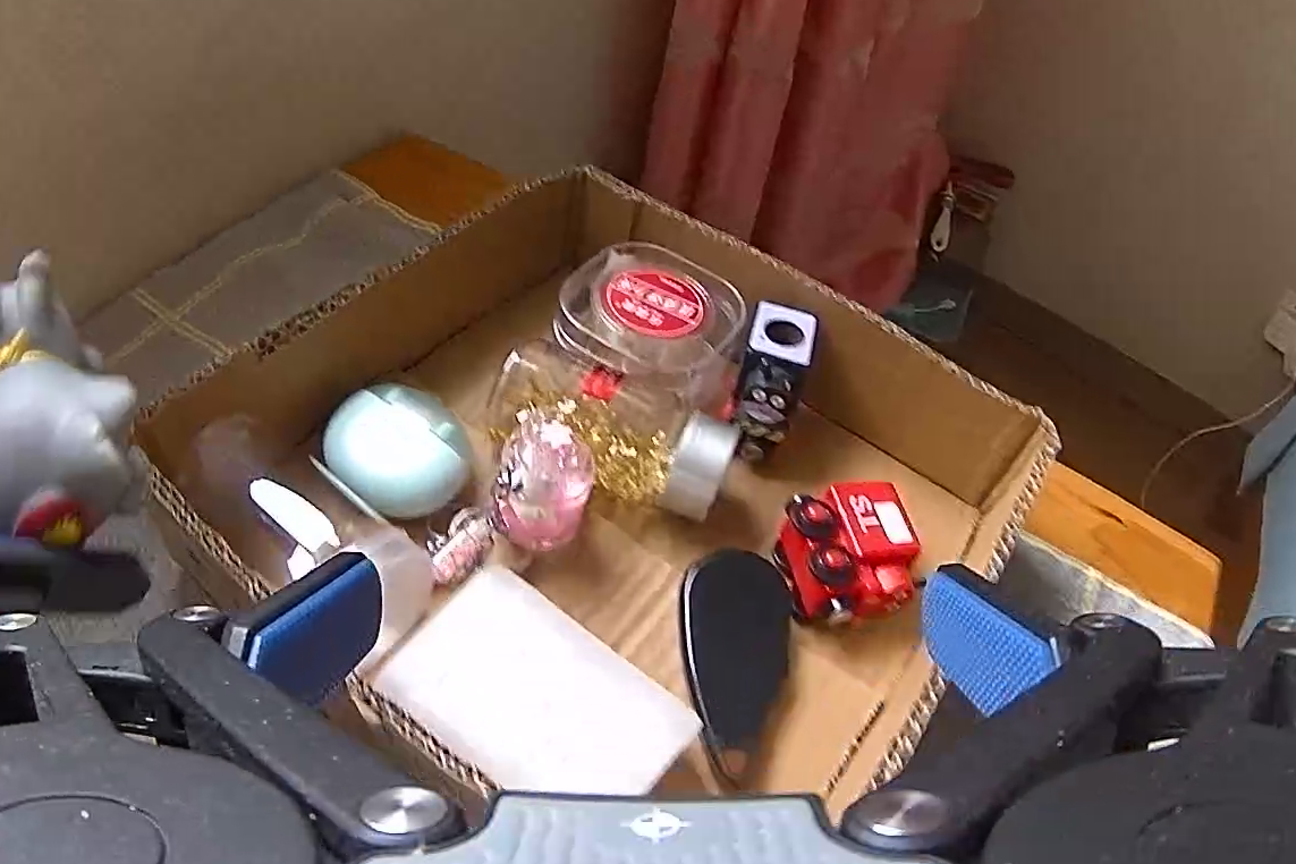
> Which would be the incorrect pick if the instruction was 'take the one on the right in this view', the black-and-white cube at pixel (773, 364) or the white block at pixel (538, 680)?
the white block
> After a quarter turn clockwise of the image, which of the red toy train or the white block at pixel (538, 680) lies closer to the right edge?
the red toy train
> In a left-right mirrored copy of this photo, which side shows the red toy train, left or right?
left
> Cutting away the image from the top down, is the white block at pixel (538, 680) gone before the red toy train?
no
> Which way, left or right, would the pink bottle keychain travel in the picture if someone kicked it straight away from the red toy train?
left
> If the gripper were lined up over the black-and-white cube at pixel (773, 364) but meant to reach the pink bottle keychain, which way should it shift in the image, left or right?
left
